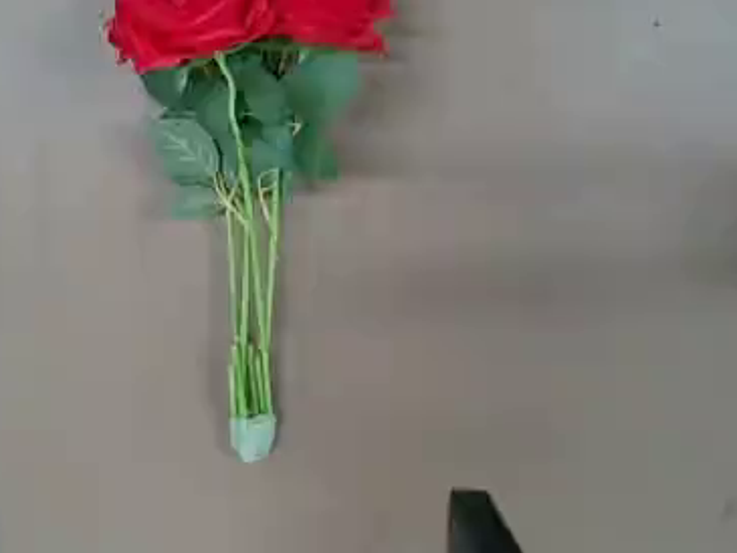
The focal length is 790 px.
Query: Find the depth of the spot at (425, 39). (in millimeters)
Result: about 583 millimeters
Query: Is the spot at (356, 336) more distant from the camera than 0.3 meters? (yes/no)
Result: yes
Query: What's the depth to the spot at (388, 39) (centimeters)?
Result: about 58.1 centimeters
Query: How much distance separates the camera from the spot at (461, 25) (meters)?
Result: about 0.583 meters
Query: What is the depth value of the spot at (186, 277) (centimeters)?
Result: about 60.4 centimeters
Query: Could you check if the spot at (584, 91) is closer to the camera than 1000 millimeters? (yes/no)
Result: yes
